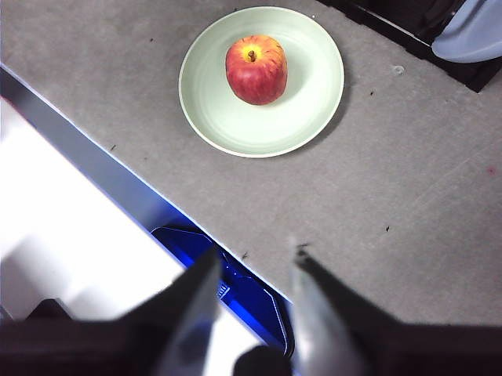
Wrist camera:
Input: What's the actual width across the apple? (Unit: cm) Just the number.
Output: 6.7
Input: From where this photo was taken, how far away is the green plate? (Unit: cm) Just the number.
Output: 43.4
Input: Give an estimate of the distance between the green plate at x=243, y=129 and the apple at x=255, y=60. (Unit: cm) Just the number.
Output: 8.3
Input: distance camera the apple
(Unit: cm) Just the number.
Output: 39.1
